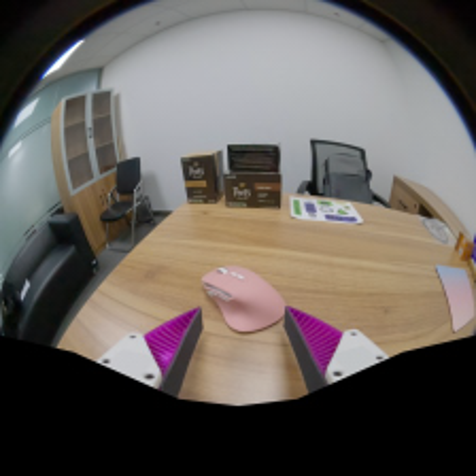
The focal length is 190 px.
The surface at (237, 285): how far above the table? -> 1.7 inches
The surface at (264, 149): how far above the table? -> 6.2 inches
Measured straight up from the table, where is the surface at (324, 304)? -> 0.0 inches
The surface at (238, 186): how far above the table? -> 2.4 inches
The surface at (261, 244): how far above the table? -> 0.0 inches
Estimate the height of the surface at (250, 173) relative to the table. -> 3.8 inches
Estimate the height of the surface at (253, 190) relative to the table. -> 2.0 inches
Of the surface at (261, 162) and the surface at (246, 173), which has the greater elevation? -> The surface at (261, 162)
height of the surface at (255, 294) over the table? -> 1.3 inches
